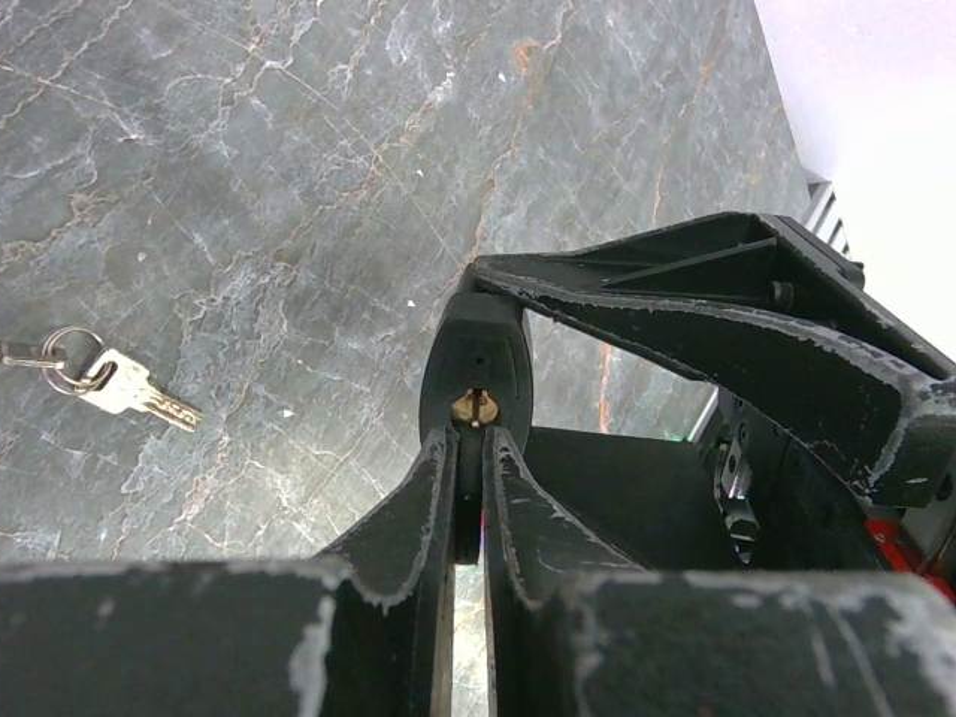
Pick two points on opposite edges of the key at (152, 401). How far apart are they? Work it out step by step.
True span ≈ 3.9 cm
Opposite edges: (87, 368), (198, 424)
Apparent span = √((198 - 87)² + (424 - 368)²) = 124 px
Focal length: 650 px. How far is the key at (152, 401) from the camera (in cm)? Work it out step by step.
Depth = focal length · true span / apparent span = 650 · 3.9 / 124 = 20.4 cm
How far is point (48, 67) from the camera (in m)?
0.19
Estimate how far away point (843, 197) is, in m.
0.60
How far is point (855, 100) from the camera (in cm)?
52.5
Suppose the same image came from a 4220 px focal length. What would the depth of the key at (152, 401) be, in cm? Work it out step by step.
Depth = focal length · true span / apparent span = 4220 · 3.9 / 124 = 132.7 cm
